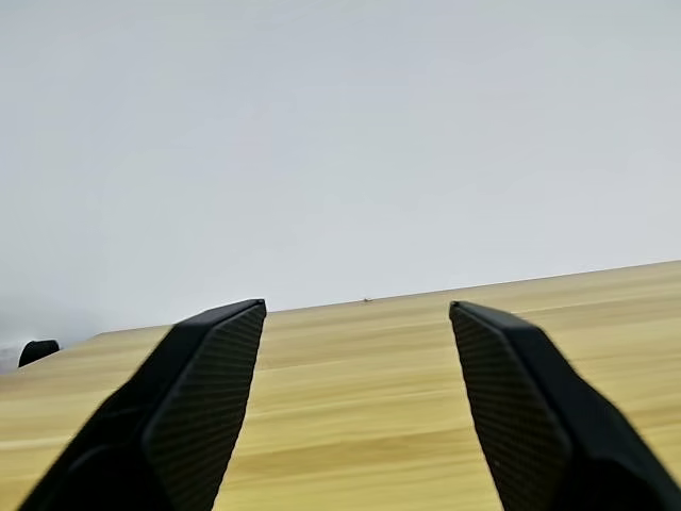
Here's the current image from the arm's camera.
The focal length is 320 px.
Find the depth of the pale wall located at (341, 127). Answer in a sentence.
From the lens, the pale wall located at (341, 127) is about 24.8 in away.
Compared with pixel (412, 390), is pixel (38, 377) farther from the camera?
Yes.
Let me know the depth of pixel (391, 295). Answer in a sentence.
The camera sees pixel (391, 295) at a depth of 29.7 in.
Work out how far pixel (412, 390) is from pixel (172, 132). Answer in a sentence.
The straight-line distance between pixel (412, 390) and pixel (172, 132) is 25.2 in.
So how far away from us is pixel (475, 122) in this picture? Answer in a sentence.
Looking through the camera, pixel (475, 122) is about 24.6 in away.
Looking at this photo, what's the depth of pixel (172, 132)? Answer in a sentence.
The z-distance from the camera to pixel (172, 132) is 24.9 in.
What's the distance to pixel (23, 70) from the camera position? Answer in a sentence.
The distance from the camera to pixel (23, 70) is 23.8 in.
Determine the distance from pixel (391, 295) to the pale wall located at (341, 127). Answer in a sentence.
distance from pixel (391, 295) to the pale wall located at (341, 127) is roughly 14.8 in
